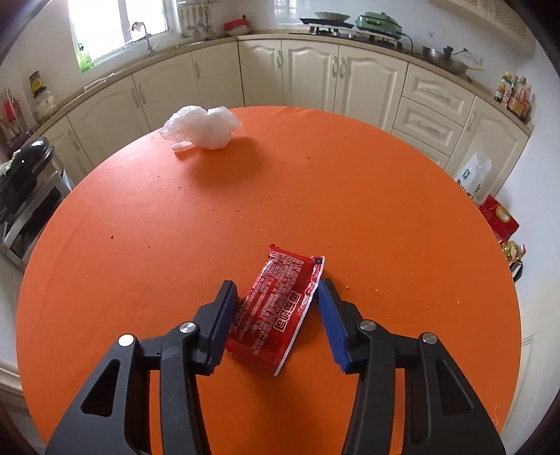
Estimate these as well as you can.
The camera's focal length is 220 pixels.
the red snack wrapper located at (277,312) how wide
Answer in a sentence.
I'd estimate 0.034 meters.
